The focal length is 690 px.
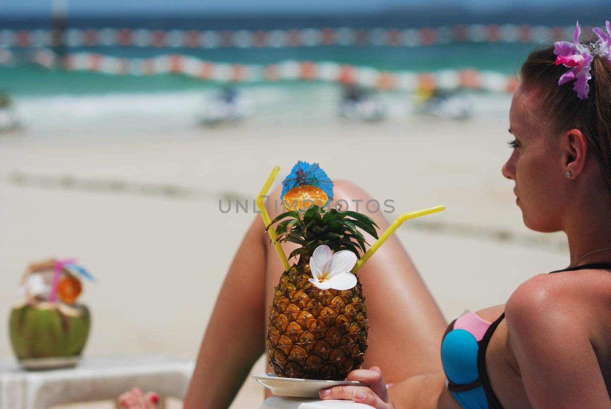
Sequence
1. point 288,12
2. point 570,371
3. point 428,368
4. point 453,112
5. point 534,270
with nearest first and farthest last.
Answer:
1. point 570,371
2. point 428,368
3. point 534,270
4. point 453,112
5. point 288,12

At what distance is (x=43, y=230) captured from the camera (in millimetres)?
7309

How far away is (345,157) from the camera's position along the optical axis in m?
11.2

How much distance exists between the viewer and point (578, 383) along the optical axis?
43.3 inches

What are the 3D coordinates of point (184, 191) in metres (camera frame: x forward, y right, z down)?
(9.07, -1.59, -0.17)

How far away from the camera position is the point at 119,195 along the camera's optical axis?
886 cm

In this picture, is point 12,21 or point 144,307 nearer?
point 144,307

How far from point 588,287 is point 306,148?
1140 cm

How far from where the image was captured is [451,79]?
1986 centimetres

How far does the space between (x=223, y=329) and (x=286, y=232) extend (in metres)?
0.67

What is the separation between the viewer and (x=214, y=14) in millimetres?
25094

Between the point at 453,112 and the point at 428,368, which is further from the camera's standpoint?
the point at 453,112

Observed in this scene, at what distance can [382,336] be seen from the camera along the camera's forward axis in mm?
1813

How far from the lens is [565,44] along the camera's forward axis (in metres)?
1.33

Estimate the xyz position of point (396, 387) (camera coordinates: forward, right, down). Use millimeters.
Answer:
(1746, 231, 461)

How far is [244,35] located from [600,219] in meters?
24.0

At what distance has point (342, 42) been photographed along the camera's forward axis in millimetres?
23109

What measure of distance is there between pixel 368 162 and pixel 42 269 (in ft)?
27.9

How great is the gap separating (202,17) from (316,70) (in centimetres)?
636

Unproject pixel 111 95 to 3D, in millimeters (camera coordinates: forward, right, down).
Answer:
(19438, -5438, -3054)

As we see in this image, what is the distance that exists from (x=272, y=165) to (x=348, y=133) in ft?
13.2

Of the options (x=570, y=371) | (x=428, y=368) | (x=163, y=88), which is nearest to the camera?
(x=570, y=371)
